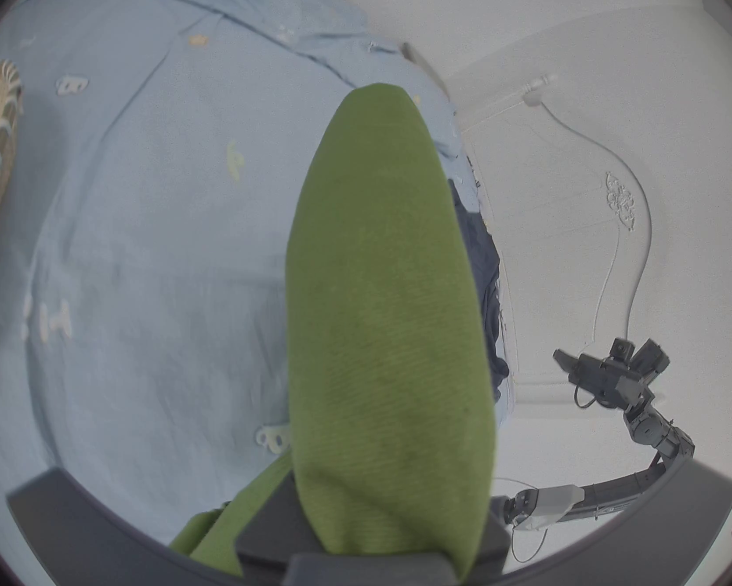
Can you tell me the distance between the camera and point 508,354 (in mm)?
779

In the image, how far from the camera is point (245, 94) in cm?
21.8

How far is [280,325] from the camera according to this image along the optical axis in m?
0.222

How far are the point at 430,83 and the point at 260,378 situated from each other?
938 mm

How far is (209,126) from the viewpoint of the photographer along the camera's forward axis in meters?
0.186

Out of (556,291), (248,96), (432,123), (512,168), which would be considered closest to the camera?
(248,96)

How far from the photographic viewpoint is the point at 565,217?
646 millimetres

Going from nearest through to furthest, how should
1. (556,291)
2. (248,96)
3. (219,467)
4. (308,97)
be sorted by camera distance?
(219,467) → (248,96) → (308,97) → (556,291)

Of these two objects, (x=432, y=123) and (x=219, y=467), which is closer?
(x=219, y=467)

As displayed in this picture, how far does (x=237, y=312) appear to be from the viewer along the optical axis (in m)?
0.194

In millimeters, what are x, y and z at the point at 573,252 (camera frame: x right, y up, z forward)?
(746, 142, 629)

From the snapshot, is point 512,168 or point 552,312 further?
point 512,168

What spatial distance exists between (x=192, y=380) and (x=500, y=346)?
0.850 m

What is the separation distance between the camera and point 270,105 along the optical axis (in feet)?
0.801

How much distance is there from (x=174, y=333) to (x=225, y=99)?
0.276m

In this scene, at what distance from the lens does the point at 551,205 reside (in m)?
0.685

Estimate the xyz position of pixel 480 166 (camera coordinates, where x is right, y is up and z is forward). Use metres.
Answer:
(0.539, 0.598, 0.917)

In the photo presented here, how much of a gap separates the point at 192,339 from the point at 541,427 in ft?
3.348

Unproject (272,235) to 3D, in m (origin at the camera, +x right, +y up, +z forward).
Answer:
(-0.101, 0.061, 0.231)

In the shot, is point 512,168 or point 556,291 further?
point 512,168

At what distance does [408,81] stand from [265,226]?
596 mm

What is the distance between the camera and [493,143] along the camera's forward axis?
0.862 metres

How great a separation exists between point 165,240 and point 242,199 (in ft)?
0.289
